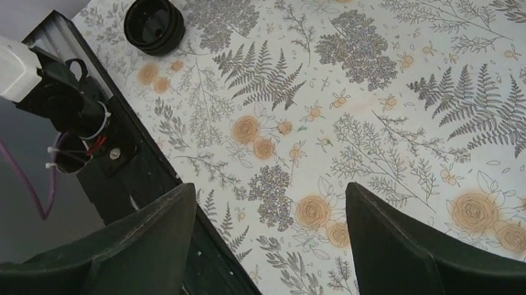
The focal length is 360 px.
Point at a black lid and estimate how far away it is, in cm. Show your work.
Location: (154, 22)
Opposite edges: (129, 8), (179, 41)
Size in pixels = sqrt((179 - 129)^2 + (41 - 8)^2) = 60 px
Actual size: about 9.6 cm
Depth = focal length * actual size / size in pixels = 360 * 9.6 / 60 = 57.6 cm
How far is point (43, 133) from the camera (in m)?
0.632
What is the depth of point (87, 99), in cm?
53.6
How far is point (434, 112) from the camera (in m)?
0.416
